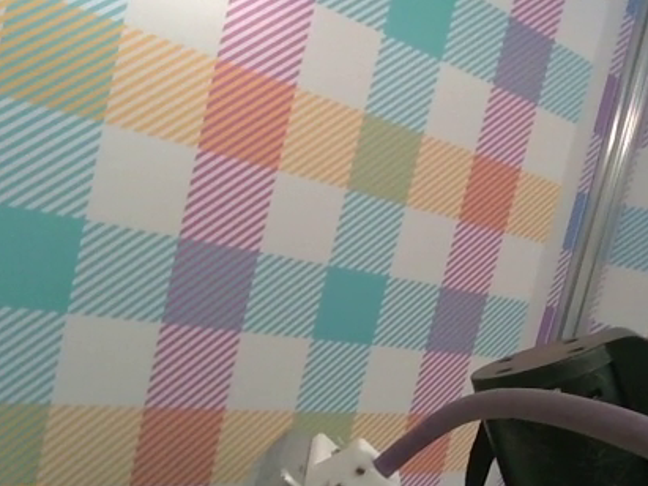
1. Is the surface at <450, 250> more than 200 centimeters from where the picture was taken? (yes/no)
No
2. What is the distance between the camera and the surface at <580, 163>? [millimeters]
901 millimeters or so.
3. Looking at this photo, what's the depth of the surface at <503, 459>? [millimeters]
It's roughly 225 millimeters from the lens.
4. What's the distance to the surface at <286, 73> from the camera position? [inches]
Maybe 25.7 inches.
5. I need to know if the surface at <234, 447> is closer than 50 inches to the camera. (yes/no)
Yes
